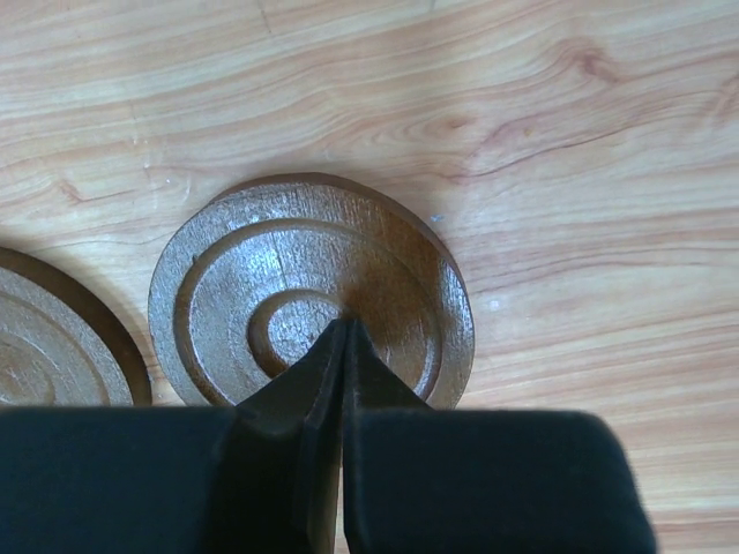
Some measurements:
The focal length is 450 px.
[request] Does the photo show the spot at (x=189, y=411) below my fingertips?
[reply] Yes.
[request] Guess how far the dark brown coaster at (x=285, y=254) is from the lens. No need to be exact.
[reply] ~5 inches.
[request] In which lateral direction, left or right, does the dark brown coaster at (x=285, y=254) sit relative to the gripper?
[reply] Left.
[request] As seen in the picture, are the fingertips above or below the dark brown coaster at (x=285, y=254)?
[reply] Below.
